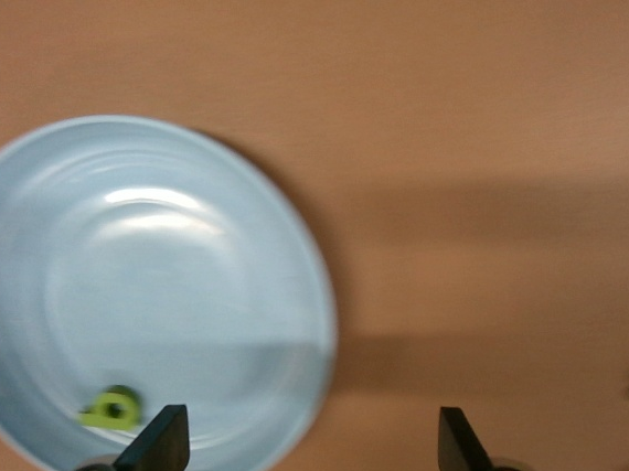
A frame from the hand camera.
From the wrist camera, does the blue plate at [204, 330] show up left or right of the gripper? Reply in plain English.

The blue plate at [204, 330] is positioned to the gripper's left.

Is the gripper going to be short of the blue plate at [204, 330] even after moving 10cm in the direction it points?

No

In the wrist image, what vertical offset does the blue plate at [204, 330] have from the end effector's pointing axis? Answer in cm. Reply in plain English.

Relative to where the jaws point in the wrist view, the blue plate at [204, 330] is 2.4cm up.

